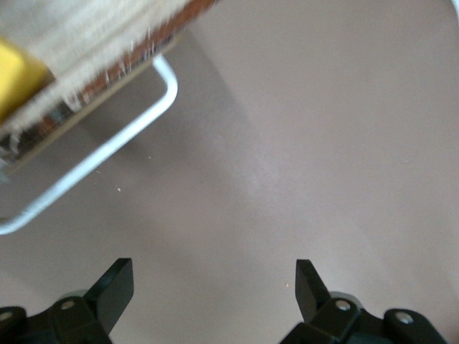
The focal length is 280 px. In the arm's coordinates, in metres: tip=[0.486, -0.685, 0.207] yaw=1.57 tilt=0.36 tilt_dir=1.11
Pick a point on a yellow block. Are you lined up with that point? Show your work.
Yellow block: pixel (23, 73)
Spot straight below the gripper: (170, 186)
Gap right in the image ~ -0.089 m
Gap up in the image ~ 0.119 m
Image right, in the arm's axes = (cos(yaw), sin(yaw)) = (cos(1.57), sin(1.57)) = (0.001, 1.000)
Image up, in the arm's axes = (-sin(yaw), cos(yaw)) = (-1.000, 0.001)
Move = gap right * image right + gap up * image up = -0.089 * (0.001, 1.000) + 0.119 * (-1.000, 0.001) = (-0.119, -0.089) m
New position = tip + move = (0.486, -0.685) + (-0.119, -0.089) = (0.367, -0.774) m
Distance to move = sqrt((-0.119)**2 + (-0.089)**2) = 0.149 m
Lined up (within 0.02 m)? 0.149 >= 0.02, so no
